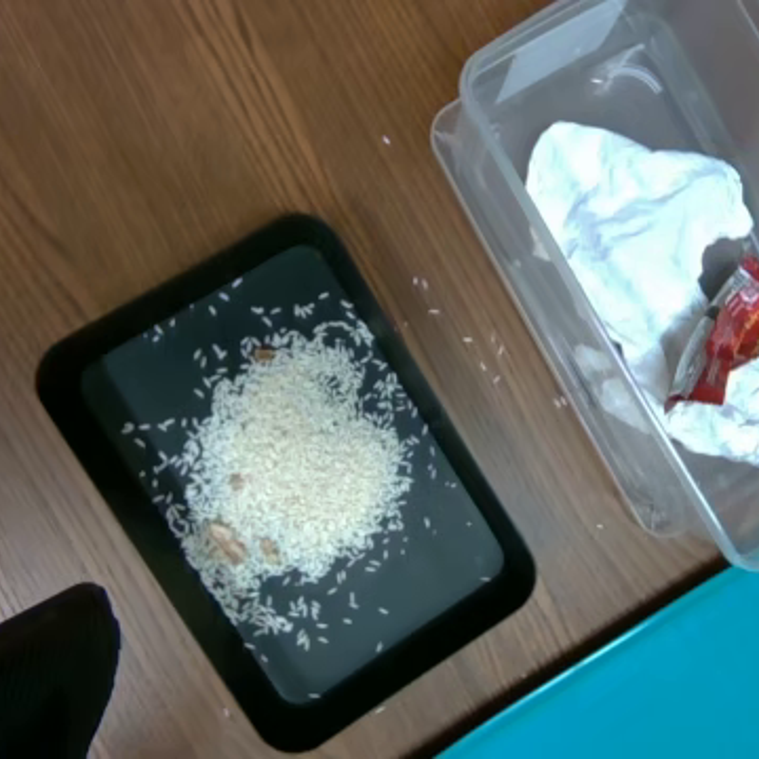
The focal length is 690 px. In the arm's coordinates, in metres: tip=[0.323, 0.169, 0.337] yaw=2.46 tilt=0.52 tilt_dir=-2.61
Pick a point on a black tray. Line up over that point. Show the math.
Black tray: pixel (119, 376)
Spot straight below the gripper: (341, 453)
Error right in the picture ≈ -0.132 m
Error up in the picture ≈ 0.046 m
Picture right, in the arm's axes = (cos(yaw), sin(yaw)) = (cos(2.46), sin(2.46)) = (-0.777, 0.630)
Picture up, in the arm's axes = (-sin(yaw), cos(yaw)) = (-0.630, -0.777)
Move = error right * picture right + error up * picture up = -0.132 * (-0.777, 0.630) + 0.046 * (-0.630, -0.777) = (0.074, -0.119) m
Target = tip + move = (0.323, 0.169) + (0.074, -0.119) = (0.397, 0.050) m
Length of the move = sqrt(0.074^2 + (-0.119)^2) = 0.140 m
Lined up to begin with (within 0.02 m)? 0.140 >= 0.02, so no
